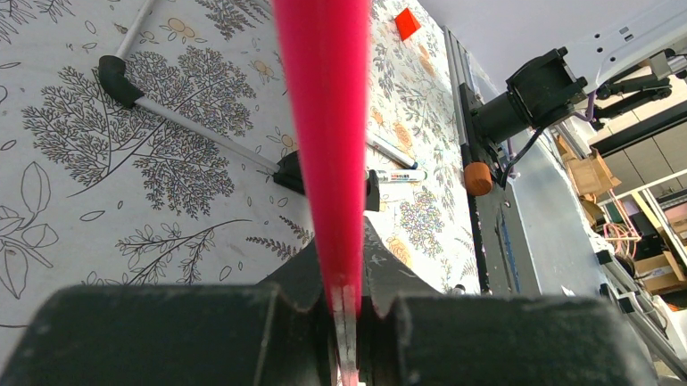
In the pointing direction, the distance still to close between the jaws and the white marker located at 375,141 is 15.5 cm.
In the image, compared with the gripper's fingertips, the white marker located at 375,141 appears higher.
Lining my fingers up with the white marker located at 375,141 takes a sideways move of 2.1 cm right.
